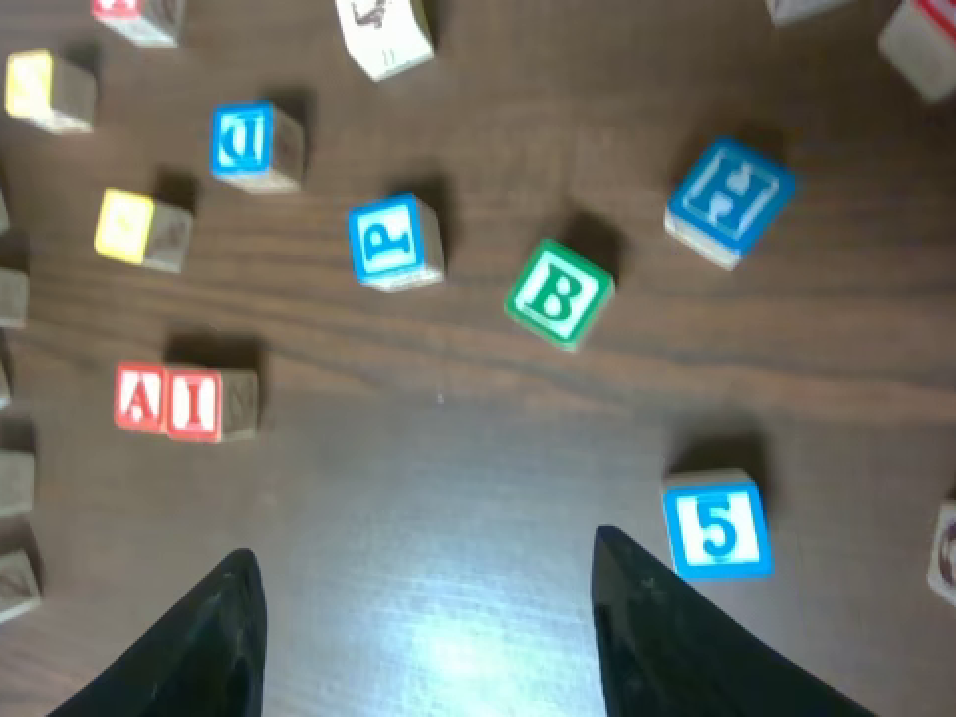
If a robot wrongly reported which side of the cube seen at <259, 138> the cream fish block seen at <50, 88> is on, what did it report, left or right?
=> Right.
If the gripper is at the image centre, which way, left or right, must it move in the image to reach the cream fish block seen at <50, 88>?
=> Left.
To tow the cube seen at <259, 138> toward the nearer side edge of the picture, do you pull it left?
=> Yes.
